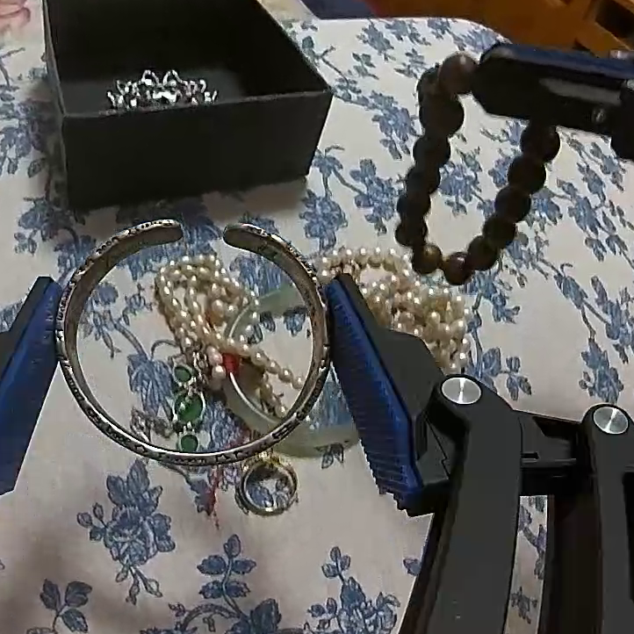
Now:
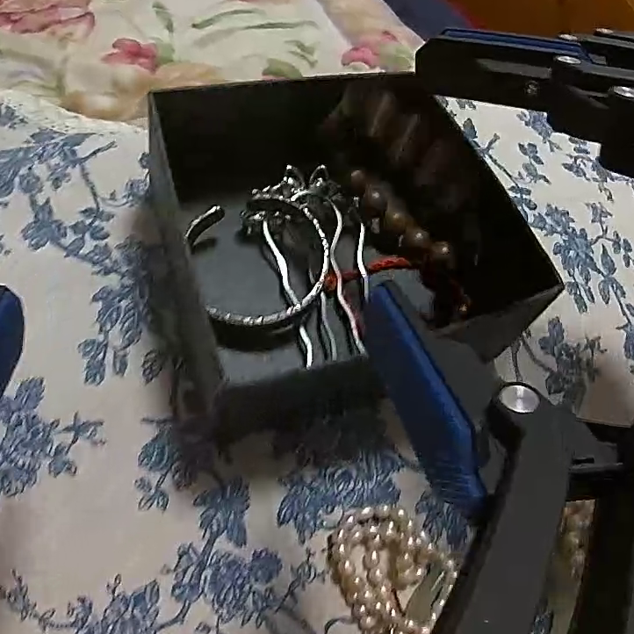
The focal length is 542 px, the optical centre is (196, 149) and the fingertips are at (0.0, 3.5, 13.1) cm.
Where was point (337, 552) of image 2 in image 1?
[162, 289]
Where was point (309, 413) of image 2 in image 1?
[146, 197]
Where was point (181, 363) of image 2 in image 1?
[55, 166]
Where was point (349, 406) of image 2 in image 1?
[179, 196]
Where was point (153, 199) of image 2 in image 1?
[47, 77]
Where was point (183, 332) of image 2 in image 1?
[58, 147]
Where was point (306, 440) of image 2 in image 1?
[142, 213]
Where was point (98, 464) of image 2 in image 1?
out of view
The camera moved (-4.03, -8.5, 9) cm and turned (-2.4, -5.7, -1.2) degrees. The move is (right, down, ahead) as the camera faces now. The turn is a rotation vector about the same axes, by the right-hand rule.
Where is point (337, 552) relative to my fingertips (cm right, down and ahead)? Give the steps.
Same point in image 1: (162, 289)
Lens distortion: too large to triangulate
Depth by eye ≈ 13.6 cm
Right of the camera ≈ 4.6 cm
Down from the camera ≈ 13.1 cm
Offset = (right, down, depth) - fingertips = (4.6, 13.1, 13.6) - (0.0, 3.5, 13.1) = (4.6, 9.6, 0.5) cm
Is that point where the fingertips would close? no
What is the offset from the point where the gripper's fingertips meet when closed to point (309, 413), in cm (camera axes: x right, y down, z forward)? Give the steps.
Same point in image 1: (146, 197)
Lens distortion: too large to triangulate
Depth by eye ≈ 16.7 cm
Right of the camera ≈ 3.9 cm
Down from the camera ≈ 9.0 cm
Offset = (right, down, depth) - fingertips = (3.9, 9.0, 16.7) - (0.0, 3.5, 13.1) = (3.9, 5.5, 3.6) cm
Is that point where the fingertips would close? no
